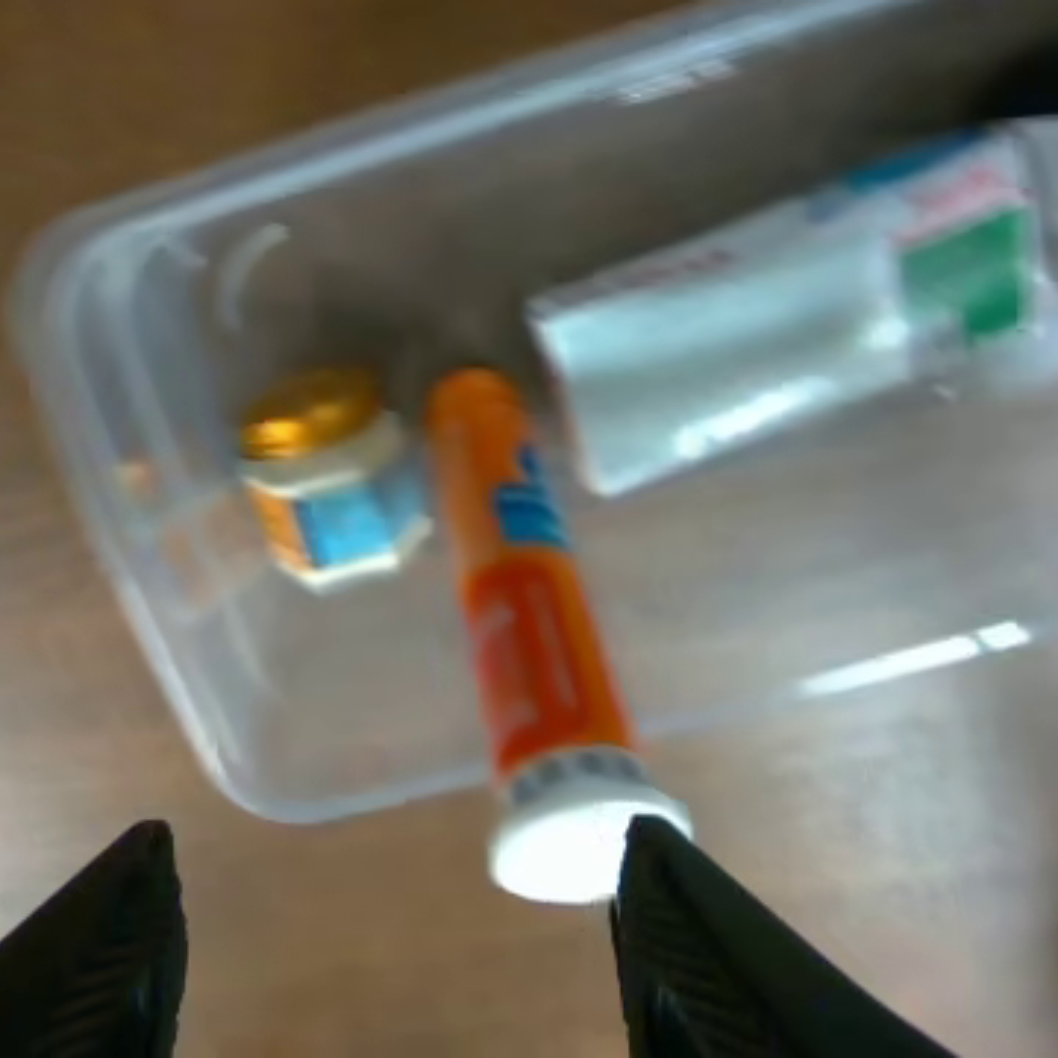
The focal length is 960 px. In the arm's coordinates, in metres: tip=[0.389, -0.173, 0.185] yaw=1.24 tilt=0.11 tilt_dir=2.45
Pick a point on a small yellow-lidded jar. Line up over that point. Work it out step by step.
Small yellow-lidded jar: pixel (315, 483)
Going straight down, the gripper lands at: (381, 454)
Error right in the image ≈ -0.017 m
Error up in the image ≈ -0.007 m
Image right, in the arm's axes = (cos(yaw), sin(yaw)) = (cos(1.24), sin(1.24)) = (0.325, 0.946)
Image up, in the arm's axes = (-sin(yaw), cos(yaw)) = (-0.946, 0.325)
Move = error right × image right + error up × image up = -0.017 × (0.325, 0.946) + (-0.007) × (-0.946, 0.325) = (0.001, -0.018) m
Target = tip + move = (0.389, -0.173) + (0.001, -0.018) = (0.390, -0.191) m
Distance to move = √(0.001² + (-0.018)²) = 0.018 m
Lined up to begin with (within 0.02 m)? 0.018 < 0.02, so yes
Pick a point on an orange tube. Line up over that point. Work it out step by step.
Orange tube: pixel (530, 615)
Going straight down, the gripper lands at: (381, 454)
Error right in the image ≈ 0.029 m
Error up in the image ≈ -0.017 m
Image right, in the arm's axes = (cos(yaw), sin(yaw)) = (cos(1.24), sin(1.24)) = (0.325, 0.946)
Image up, in the arm's axes = (-sin(yaw), cos(yaw)) = (-0.946, 0.325)
Move = error right × image right + error up × image up = 0.029 × (0.325, 0.946) + (-0.017) × (-0.946, 0.325) = (0.026, 0.022) m
Target = tip + move = (0.389, -0.173) + (0.026, 0.022) = (0.415, -0.151) m
Distance to move = √(0.026² + 0.022²) = 0.034 m
Lined up to begin with (within 0.02 m)? 0.034 ≥ 0.02, so no
